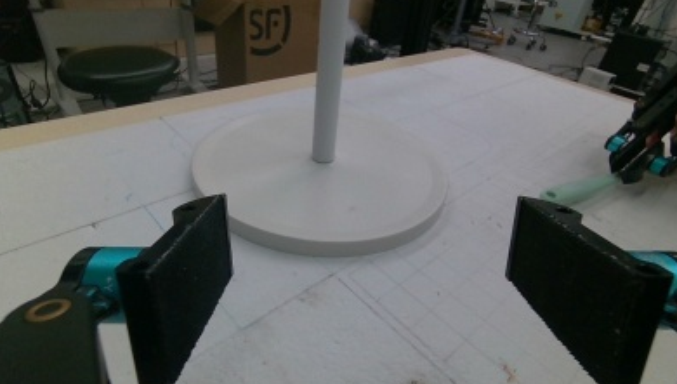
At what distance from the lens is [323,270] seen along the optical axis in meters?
0.226

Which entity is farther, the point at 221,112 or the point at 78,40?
the point at 78,40

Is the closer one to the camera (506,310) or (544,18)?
(506,310)

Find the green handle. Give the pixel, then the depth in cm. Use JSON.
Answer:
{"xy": [578, 188], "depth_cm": 33.8}

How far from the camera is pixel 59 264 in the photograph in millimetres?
203

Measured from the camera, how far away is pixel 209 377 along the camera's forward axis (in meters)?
0.162

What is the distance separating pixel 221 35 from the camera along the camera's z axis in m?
1.701

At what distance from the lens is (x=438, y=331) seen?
199 mm

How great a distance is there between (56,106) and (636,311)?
201.0cm

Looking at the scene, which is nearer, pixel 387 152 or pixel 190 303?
pixel 190 303

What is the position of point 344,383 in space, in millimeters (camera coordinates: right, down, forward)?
(3, 87, 168)

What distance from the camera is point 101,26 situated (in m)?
1.560

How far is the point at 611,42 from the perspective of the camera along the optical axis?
2.799 meters

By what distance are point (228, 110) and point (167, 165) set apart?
5.07 inches

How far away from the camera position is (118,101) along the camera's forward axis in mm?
993

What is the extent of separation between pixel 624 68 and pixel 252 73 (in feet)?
8.953

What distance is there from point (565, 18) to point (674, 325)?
16.593ft

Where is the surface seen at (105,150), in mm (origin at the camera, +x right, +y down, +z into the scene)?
(-196, -35, 310)
